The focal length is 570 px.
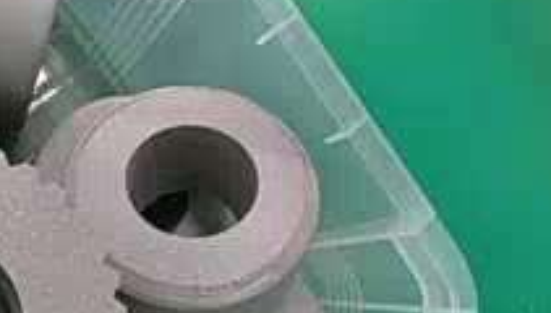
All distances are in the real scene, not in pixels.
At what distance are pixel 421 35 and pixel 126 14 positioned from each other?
0.27 meters

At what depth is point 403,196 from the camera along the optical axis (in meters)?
0.23

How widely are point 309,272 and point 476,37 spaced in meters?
0.30

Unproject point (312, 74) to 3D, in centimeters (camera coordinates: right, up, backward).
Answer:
(1.3, 3.1, -21.9)

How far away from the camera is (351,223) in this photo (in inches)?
9.94

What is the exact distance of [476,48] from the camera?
1.633 ft

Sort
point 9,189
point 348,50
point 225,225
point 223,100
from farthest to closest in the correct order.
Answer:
1. point 348,50
2. point 225,225
3. point 223,100
4. point 9,189

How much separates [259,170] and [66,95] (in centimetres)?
15.4

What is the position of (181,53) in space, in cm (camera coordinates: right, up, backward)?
(-4.5, 4.8, -26.6)

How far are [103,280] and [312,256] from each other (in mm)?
153

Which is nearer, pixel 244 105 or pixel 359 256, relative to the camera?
pixel 244 105

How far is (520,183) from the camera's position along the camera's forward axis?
485 millimetres

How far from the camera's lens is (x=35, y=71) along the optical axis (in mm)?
211

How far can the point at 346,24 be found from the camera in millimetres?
443

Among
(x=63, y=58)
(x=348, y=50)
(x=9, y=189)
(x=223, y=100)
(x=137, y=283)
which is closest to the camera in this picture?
(x=9, y=189)

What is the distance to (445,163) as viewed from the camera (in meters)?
0.46

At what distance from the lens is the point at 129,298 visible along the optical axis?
187 millimetres

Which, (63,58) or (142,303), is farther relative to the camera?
(63,58)

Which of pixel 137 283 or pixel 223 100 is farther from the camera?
pixel 223 100

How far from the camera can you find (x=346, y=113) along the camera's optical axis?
0.22 m

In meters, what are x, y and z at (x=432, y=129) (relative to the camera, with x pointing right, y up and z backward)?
(0.120, 0.021, -0.457)

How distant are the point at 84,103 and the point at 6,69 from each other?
10.9 centimetres

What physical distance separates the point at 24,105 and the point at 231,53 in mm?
87
